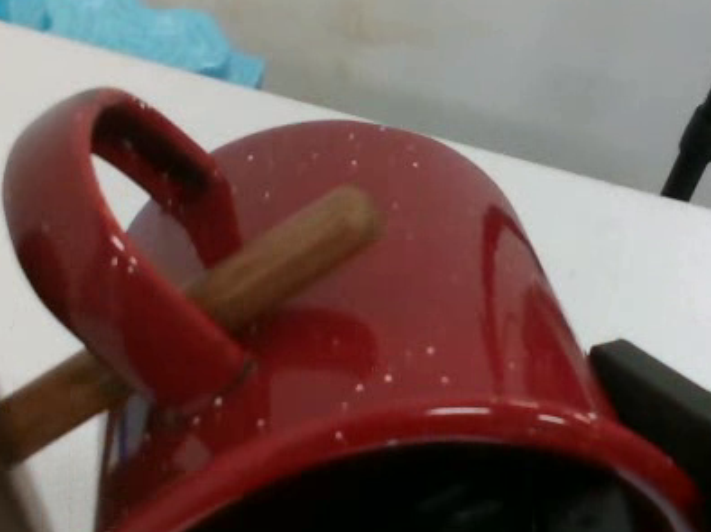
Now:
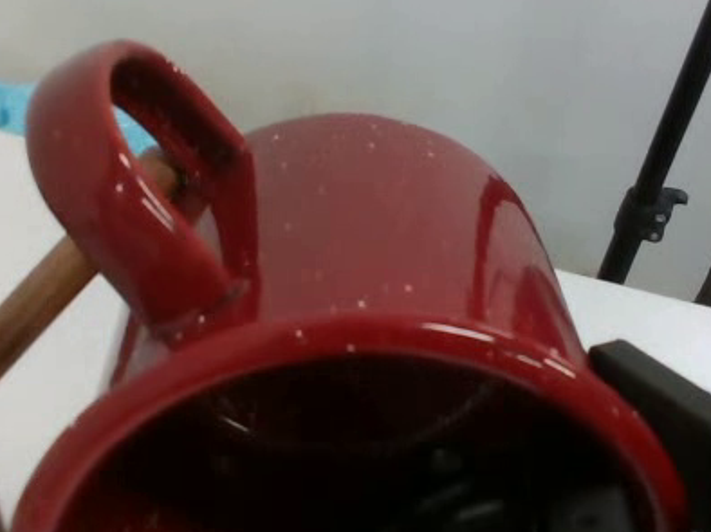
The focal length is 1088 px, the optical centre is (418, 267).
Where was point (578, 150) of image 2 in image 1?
[636, 70]
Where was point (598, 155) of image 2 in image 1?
[656, 76]
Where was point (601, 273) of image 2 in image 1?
[665, 190]
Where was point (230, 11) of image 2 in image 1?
out of view
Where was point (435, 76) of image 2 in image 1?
out of view
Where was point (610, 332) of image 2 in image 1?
[681, 254]
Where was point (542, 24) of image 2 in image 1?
out of view
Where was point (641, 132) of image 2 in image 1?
[703, 51]
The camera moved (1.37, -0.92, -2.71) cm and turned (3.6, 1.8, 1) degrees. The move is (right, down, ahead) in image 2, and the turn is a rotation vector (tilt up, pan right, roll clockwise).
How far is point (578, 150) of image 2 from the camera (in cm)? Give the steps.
In image 1: (636, 70)
Lens distortion: small
Corrected for the turn = (636, 70) rotated by (-3.6, -1.8, -1) degrees = (596, 137)
Disparity in x = 596 − 578 = 18 px
Pixels from centre = 596 − 418 = 178 px
Depth = (focal length × move right − pixels from centre × move ahead) / disparity = (1088 × 1.37 − 178 × (-2.71)) / 18 = (1490.56 − (-482.38)) / 18 = 1972.94 / 18 = 109.6 cm
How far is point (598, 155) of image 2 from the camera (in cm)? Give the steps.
In image 1: (656, 76)
Lens distortion: small
Corrected for the turn = (656, 76) rotated by (-3.6, -1.8, -1) degrees = (616, 143)
Disparity in x = 616 − 598 = 18 px
Pixels from centre = 616 − 418 = 198 px
Depth = (focal length × move right − pixels from centre × move ahead) / disparity = (1088 × 1.37 − 198 × (-2.71)) / 18 = (1490.56 − (-536.58)) / 18 = 2027.14 / 18 = 112.6 cm
